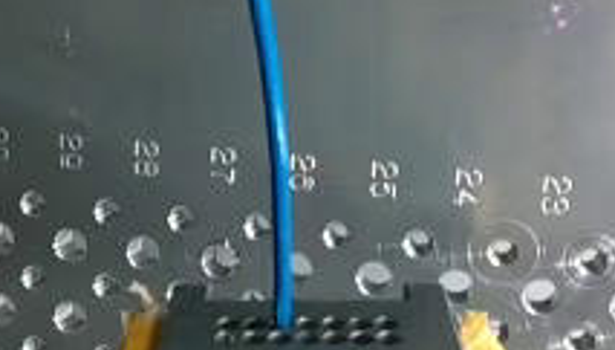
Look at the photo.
Prompt: Checking: how far is the spot at pixel x=241, y=59 from my camera right now? (in inches) Reply in plain English.
Response: Around 8.3 inches.

Prompt: camera to the spot at pixel x=12, y=247 distance pls
(in inches) Reply in plain English.
Response: The spot at pixel x=12, y=247 sits about 9.0 inches away.

Prompt: Which sits in front relative to the camera, the spot at pixel x=76, y=241 or the spot at pixel x=607, y=21? Reply in plain English.
Response: That would be the spot at pixel x=607, y=21.

Prompt: Please tell me the depth of the spot at pixel x=246, y=53 as seen from the camera. (in inches) Reply in plain English.
Response: About 8.2 inches from the camera.

Prompt: Looking at this photo, what's the depth of the spot at pixel x=235, y=117? (in inches) Reply in plain English.
Response: About 8.4 inches.

